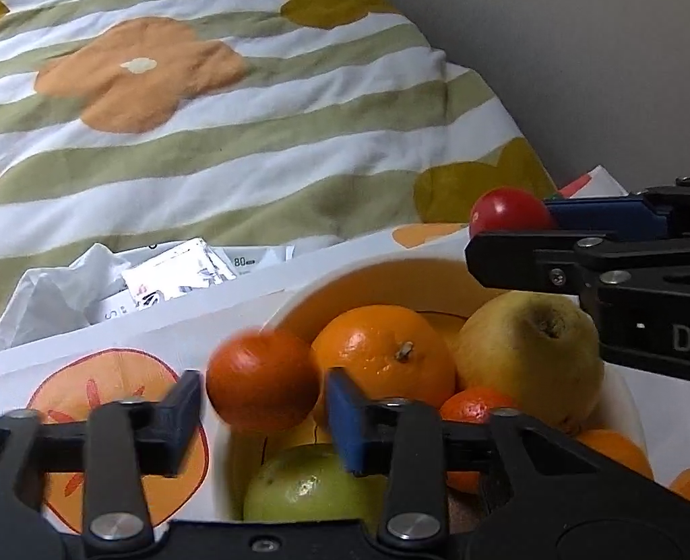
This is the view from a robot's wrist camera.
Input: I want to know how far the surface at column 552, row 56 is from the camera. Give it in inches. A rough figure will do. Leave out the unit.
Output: 30
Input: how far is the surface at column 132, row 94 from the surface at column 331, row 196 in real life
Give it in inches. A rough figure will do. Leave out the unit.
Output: 12
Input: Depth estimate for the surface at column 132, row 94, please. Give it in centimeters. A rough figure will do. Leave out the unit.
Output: 57
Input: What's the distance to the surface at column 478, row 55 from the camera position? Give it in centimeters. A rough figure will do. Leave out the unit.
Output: 91
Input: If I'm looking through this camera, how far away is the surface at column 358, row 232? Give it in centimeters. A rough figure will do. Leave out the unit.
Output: 52
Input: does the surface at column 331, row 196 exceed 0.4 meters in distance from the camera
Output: yes
